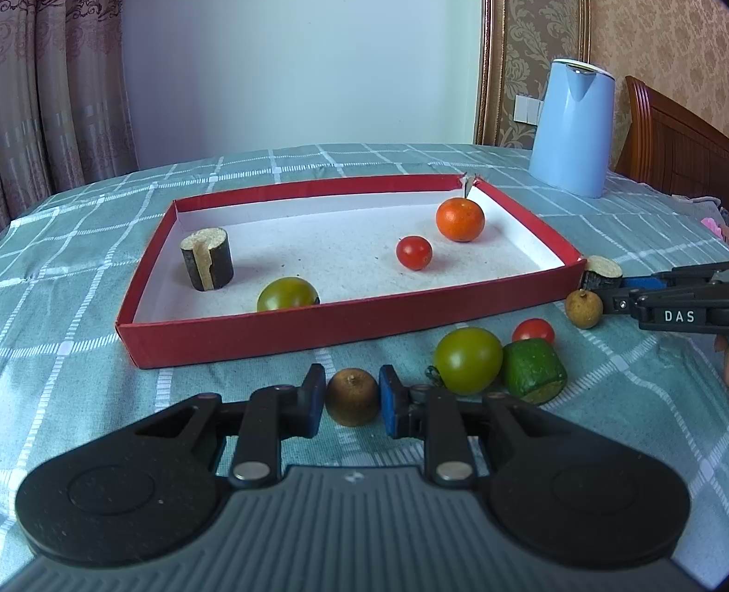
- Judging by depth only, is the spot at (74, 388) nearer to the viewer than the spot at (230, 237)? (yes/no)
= Yes
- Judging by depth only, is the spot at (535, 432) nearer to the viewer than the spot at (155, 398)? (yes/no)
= Yes
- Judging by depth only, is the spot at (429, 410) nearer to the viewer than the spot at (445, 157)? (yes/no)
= Yes
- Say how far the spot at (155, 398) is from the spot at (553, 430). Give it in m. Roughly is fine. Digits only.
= 0.18
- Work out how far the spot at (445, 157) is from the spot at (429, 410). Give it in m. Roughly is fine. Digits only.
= 0.57
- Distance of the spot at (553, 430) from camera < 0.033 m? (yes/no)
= No
